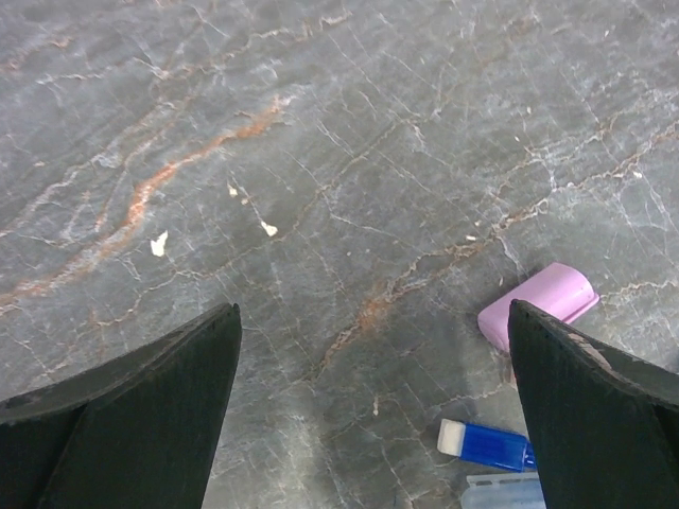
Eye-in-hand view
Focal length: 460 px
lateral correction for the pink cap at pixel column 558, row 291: right
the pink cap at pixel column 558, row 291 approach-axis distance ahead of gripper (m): 0.015
